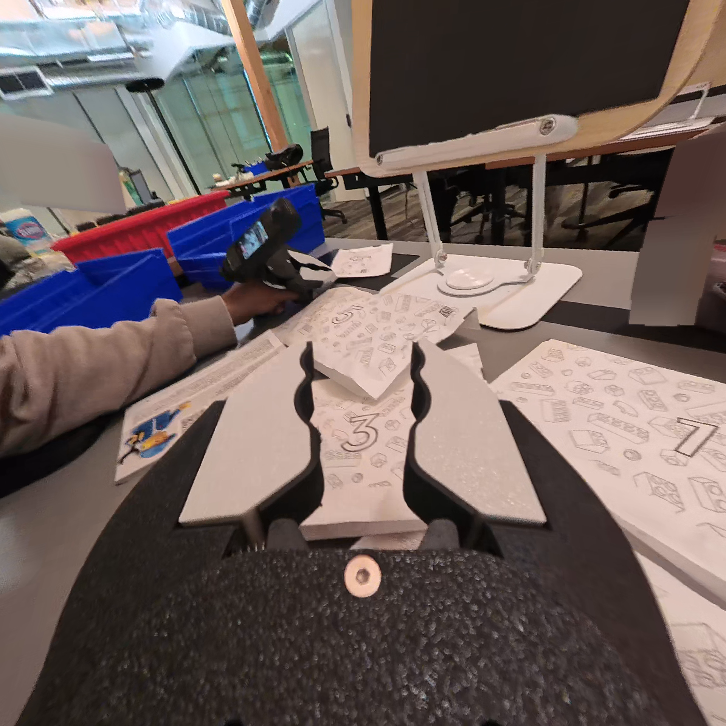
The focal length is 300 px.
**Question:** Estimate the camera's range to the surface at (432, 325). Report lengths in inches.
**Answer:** around 11.7 in

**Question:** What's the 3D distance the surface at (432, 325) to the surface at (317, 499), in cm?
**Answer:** around 24.5 cm

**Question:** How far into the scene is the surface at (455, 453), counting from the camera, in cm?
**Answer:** around 7.5 cm

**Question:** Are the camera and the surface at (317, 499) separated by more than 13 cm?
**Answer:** no

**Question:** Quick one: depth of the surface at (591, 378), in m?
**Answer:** around 0.231 m

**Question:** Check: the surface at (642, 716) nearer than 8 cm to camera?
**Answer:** yes

